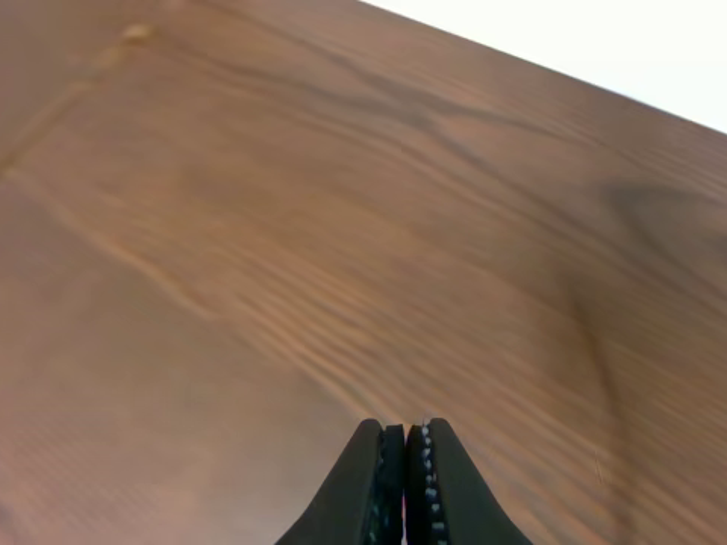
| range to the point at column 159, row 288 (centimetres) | 42.4 |
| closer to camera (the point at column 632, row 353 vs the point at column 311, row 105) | point at column 632, row 353 |
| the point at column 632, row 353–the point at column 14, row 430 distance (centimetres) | 46.6 |
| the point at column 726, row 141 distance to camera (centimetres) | 38.0 |
